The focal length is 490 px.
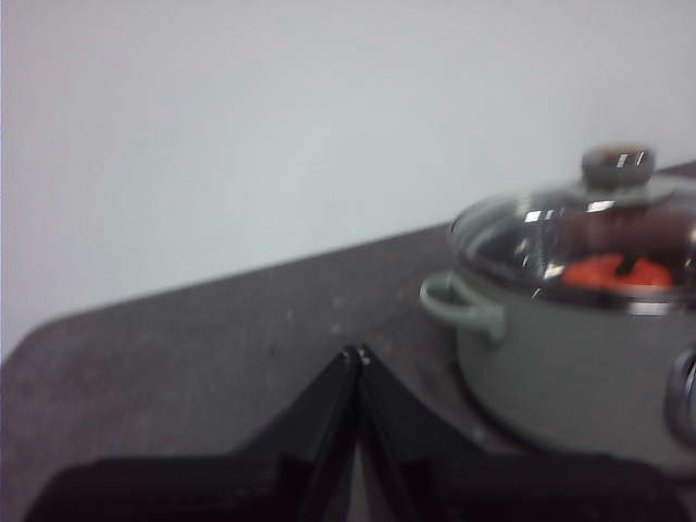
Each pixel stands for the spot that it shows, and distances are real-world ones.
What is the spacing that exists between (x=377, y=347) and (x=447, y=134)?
17.99 inches

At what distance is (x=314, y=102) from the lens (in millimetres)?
766

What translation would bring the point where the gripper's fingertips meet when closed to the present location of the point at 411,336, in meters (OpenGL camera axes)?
(0.061, -0.056, -0.410)

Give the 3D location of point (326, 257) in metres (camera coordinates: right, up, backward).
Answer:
(-0.048, 0.007, -0.815)

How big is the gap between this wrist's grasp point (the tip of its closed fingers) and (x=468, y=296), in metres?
0.23

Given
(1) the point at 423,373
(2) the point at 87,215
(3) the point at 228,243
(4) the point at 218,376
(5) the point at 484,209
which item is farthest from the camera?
(3) the point at 228,243

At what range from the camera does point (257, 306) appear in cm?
67.8

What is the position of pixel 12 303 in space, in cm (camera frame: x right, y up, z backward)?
(-49.9, -6.2, -72.1)

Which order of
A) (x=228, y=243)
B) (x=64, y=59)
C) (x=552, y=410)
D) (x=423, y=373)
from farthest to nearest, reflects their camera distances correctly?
(x=228, y=243) > (x=64, y=59) > (x=423, y=373) > (x=552, y=410)

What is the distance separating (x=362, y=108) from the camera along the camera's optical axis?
0.79 metres

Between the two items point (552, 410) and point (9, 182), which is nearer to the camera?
point (552, 410)

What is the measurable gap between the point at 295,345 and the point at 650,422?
1.208 ft

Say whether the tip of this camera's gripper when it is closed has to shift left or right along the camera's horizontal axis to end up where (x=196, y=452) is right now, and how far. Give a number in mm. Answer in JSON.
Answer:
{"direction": "left", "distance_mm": 136}

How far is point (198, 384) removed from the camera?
0.52 metres

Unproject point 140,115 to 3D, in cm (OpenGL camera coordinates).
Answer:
(-30.4, 20.7, -70.2)

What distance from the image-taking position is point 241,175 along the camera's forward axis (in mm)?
770

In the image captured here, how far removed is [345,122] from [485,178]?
28.1 cm

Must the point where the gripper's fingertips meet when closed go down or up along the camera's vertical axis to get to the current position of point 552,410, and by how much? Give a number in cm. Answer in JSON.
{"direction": "down", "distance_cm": 6.8}

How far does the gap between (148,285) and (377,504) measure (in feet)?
2.48

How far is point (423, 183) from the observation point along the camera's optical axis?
86.4 centimetres

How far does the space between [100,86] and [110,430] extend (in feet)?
1.52

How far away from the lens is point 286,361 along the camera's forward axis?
0.54m

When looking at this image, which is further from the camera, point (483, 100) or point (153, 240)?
point (483, 100)

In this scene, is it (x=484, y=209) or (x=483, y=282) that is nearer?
(x=483, y=282)

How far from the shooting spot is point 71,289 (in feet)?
2.44

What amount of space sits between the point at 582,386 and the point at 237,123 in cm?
61.4

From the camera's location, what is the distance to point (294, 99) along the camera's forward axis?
75.5cm
